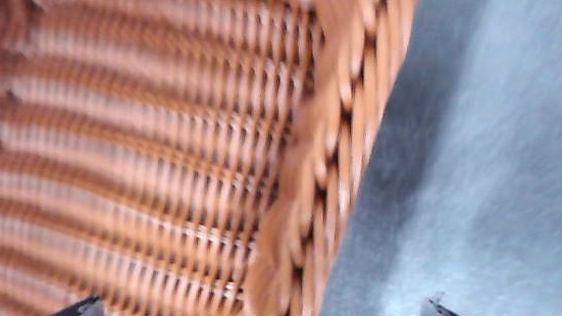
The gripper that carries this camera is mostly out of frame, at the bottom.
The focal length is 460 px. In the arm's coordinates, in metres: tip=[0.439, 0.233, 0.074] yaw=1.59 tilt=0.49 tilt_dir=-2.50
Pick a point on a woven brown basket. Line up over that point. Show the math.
Woven brown basket: pixel (156, 140)
Going straight down, the gripper lands at: (271, 308)
Offset right in the image: about -0.062 m
Offset up in the image: about 0.060 m
Image right, in the arm's axes = (cos(yaw), sin(yaw)) = (cos(1.59), sin(1.59)) = (-0.019, 1.000)
Image up, in the arm's axes = (-sin(yaw), cos(yaw)) = (-1.000, -0.019)
Move = offset right * image right + offset up * image up = -0.062 * (-0.019, 1.000) + 0.060 * (-1.000, -0.019) = (-0.059, -0.063) m
Target = tip + move = (0.439, 0.233) + (-0.059, -0.063) = (0.380, 0.170) m
Length of the move = sqrt((-0.059)^2 + (-0.063)^2) = 0.086 m
Lined up to begin with (within 0.02 m)? 0.086 >= 0.02, so no
